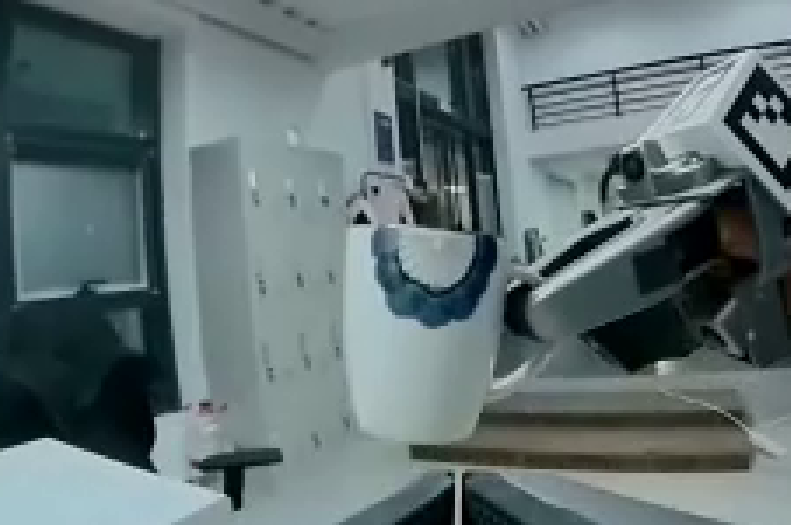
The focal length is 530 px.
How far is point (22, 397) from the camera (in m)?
0.849
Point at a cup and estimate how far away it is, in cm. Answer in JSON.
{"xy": [425, 334], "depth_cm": 21.3}
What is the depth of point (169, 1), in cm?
266.3
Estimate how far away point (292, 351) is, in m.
2.759
